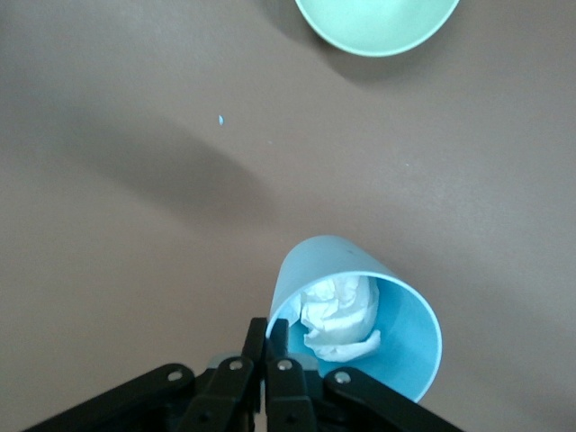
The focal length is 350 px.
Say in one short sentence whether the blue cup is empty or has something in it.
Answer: The blue cup has a crumpled white item inside it.
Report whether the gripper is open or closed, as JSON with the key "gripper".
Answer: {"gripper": "closed"}
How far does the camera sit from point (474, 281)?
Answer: Looks like 37.7 cm.
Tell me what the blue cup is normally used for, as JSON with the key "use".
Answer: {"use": "holding drinks"}
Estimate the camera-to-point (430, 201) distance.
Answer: Roughly 35.0 cm.
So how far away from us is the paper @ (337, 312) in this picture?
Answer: Depth: 19.5 cm.
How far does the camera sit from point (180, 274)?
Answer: Point (180, 274) sits about 35.8 cm away.
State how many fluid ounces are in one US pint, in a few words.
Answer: 16 US fluid ounces
